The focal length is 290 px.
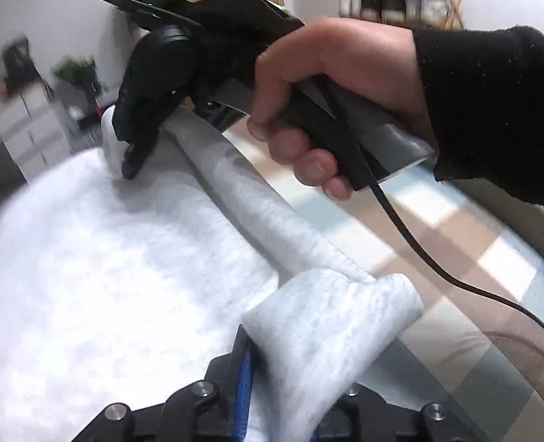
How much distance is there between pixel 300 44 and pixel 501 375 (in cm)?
24.9

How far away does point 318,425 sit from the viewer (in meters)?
0.064

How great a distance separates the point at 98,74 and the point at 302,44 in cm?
195.8

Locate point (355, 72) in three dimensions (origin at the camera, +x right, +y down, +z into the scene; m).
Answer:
(0.028, -0.053, 0.088)

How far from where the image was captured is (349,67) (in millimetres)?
88

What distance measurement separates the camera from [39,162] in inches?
44.69

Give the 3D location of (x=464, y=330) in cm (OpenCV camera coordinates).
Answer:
(15.4, 8.0, 17.6)

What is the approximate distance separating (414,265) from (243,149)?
0.292 metres

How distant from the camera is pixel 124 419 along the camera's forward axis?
0.189ft

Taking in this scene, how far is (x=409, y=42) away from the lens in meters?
0.076

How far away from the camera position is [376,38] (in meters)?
0.080

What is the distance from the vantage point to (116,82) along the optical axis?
1.516 m

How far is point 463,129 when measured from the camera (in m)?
0.073

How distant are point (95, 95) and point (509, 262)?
1.920 metres

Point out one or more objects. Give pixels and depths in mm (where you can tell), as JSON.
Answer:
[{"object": "cable", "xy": [461, 281]}, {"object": "checked bed cover", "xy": [483, 262], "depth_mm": 220}, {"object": "black sleeve", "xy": [530, 129]}]

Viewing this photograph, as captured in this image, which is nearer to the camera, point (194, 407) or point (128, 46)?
point (194, 407)

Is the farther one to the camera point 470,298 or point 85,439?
point 470,298

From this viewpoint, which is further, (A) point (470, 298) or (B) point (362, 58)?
(A) point (470, 298)
